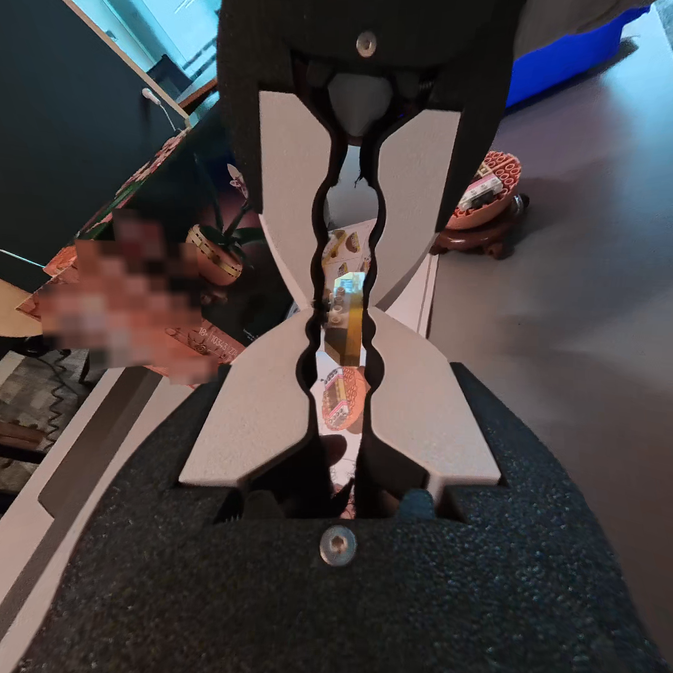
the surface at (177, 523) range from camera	5.7 cm
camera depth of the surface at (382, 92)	11.5 cm
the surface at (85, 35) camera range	33.6 cm
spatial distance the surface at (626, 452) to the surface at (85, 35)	60.9 cm
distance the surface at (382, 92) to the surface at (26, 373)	423.0 cm
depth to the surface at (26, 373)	302.2 cm
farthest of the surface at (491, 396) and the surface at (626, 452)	the surface at (626, 452)
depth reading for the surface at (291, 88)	10.1 cm
